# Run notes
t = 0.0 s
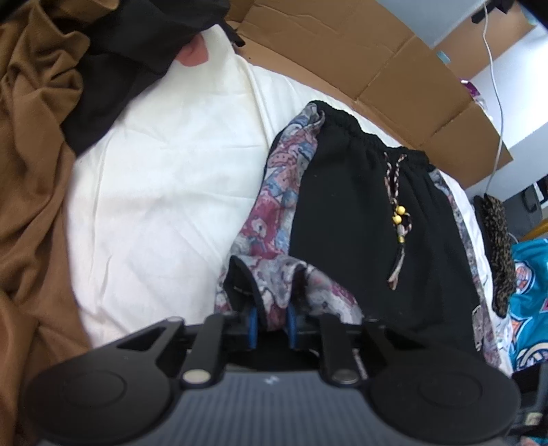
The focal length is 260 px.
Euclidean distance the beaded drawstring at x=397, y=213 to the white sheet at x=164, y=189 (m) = 0.274
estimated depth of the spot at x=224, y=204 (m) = 0.198
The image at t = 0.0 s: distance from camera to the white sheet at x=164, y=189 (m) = 0.173
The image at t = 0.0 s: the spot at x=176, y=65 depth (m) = 0.189
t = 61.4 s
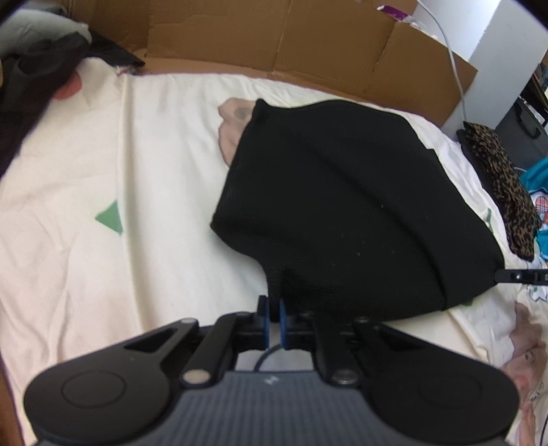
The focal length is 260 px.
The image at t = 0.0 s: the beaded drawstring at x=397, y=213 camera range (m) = 0.302
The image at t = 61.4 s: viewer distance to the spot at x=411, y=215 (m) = 0.233
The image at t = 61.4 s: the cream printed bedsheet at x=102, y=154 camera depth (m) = 0.209
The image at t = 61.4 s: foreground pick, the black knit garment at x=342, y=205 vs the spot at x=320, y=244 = spot at x=320, y=244
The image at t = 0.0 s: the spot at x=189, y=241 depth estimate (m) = 0.171
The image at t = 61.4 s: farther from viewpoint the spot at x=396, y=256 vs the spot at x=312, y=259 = spot at x=396, y=256
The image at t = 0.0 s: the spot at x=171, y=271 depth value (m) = 0.155
